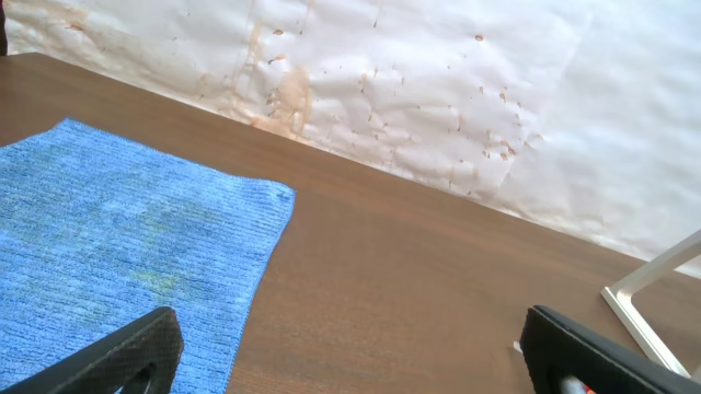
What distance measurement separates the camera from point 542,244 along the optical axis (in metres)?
0.579

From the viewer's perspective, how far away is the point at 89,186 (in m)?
0.351

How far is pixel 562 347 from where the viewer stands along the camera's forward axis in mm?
75

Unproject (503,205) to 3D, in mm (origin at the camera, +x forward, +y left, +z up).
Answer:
(638, -289, -13)

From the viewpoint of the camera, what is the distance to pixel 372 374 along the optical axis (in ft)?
0.921

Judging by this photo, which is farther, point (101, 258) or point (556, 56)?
point (556, 56)

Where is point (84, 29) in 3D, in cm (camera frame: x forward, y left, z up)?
(56.3, 41.3, 27.1)

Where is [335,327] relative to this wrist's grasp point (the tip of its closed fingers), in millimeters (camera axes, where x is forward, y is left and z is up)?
(211, 7, -77)

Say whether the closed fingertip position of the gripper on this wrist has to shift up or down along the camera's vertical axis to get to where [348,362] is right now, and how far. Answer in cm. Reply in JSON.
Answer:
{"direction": "down", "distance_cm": 9.6}

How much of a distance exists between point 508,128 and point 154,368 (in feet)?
1.981

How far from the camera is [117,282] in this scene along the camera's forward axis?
0.894ft

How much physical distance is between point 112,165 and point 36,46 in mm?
381

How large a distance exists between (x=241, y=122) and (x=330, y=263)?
1.132ft

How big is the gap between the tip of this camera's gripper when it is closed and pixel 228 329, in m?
0.206

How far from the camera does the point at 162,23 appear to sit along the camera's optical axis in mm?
551

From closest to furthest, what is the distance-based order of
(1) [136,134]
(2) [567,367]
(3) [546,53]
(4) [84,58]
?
1. (2) [567,367]
2. (1) [136,134]
3. (3) [546,53]
4. (4) [84,58]

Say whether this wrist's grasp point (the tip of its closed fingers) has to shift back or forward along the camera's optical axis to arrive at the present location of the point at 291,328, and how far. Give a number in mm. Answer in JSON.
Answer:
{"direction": "forward", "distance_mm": 196}

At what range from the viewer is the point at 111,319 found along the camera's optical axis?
9.76 inches

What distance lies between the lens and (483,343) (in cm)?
34.9

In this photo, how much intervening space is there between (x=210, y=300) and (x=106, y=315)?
0.233ft

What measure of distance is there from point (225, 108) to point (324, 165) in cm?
20.1

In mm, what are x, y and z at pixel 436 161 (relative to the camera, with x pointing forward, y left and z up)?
(611, -161, 63)

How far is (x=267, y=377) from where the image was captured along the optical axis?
25.2 cm

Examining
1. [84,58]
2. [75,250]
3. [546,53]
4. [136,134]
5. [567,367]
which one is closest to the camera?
[567,367]

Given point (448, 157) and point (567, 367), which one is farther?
point (448, 157)

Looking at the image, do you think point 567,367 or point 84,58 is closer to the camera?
point 567,367

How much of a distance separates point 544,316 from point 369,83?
0.524 m
